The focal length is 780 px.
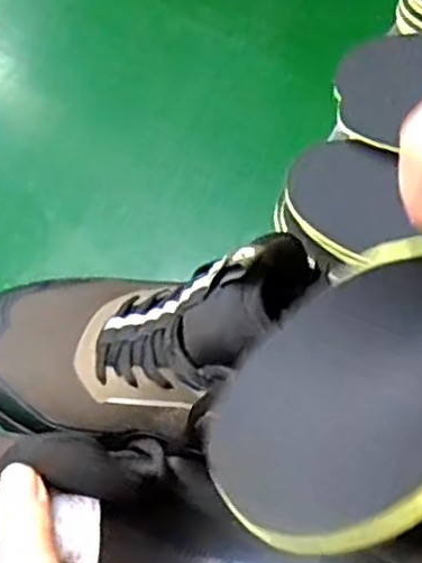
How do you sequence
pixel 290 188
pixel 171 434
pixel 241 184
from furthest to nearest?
1. pixel 241 184
2. pixel 290 188
3. pixel 171 434

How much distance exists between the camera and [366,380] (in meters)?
0.270

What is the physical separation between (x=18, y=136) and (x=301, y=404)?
423 mm

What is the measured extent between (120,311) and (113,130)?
26.0 cm

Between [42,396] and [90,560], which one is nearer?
[90,560]

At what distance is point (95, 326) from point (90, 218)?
19.5 cm

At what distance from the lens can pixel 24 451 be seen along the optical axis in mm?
308

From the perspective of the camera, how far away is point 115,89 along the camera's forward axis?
25.66 inches

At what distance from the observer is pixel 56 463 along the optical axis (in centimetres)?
31.2

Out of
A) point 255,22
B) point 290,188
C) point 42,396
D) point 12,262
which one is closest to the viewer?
point 42,396

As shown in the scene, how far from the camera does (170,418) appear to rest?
37.9 centimetres

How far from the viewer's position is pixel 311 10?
70.6cm

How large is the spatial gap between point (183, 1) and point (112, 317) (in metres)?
0.398

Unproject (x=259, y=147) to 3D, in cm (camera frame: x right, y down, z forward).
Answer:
(4.1, -11.2, 64.7)

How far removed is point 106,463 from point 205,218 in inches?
12.61

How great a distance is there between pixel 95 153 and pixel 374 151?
0.234 m

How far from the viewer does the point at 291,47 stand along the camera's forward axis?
2.257 ft

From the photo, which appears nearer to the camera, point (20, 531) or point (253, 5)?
point (20, 531)

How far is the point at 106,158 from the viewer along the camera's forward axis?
2.049 feet

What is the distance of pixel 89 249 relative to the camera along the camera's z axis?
58.6 cm

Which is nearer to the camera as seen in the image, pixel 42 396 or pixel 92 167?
pixel 42 396

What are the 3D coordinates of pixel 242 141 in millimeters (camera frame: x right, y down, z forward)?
(28, -117, 649)

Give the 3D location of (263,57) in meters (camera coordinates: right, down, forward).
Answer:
(0.047, -0.196, 0.681)
